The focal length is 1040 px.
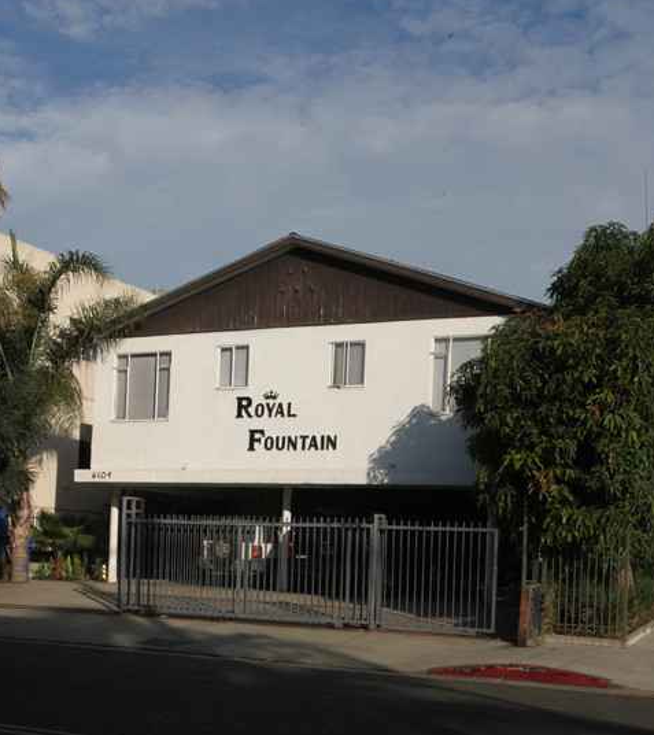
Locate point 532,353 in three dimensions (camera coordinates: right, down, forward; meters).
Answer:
(3.21, -0.22, 16.23)

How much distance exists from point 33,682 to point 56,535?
1573 cm

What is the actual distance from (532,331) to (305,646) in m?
6.07

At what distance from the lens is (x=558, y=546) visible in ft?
53.1

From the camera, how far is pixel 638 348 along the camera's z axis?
15.3 m

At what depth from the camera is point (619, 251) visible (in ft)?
57.7

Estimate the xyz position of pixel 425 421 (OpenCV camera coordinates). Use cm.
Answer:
(208, 114, 2195)

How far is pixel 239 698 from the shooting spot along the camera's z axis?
10.7m

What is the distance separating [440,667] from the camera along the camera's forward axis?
13952 mm

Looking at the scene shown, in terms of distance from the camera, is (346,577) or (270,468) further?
(270,468)

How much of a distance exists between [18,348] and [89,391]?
9602mm

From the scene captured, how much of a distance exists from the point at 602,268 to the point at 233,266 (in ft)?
31.8

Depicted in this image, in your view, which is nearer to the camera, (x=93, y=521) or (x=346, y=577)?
(x=346, y=577)

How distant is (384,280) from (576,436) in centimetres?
840

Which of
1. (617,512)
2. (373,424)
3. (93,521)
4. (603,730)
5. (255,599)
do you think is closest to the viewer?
(603,730)

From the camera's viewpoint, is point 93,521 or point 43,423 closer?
point 43,423

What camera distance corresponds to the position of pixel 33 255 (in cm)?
2976

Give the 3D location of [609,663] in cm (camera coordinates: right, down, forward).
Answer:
(389, 406, 1411)

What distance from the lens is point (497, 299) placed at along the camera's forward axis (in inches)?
844

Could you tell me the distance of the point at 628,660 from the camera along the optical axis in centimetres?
1431

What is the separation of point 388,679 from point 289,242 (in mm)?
12747

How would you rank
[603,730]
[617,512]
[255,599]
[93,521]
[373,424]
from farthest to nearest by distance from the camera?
[93,521] → [373,424] → [255,599] → [617,512] → [603,730]

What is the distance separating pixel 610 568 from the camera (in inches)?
625
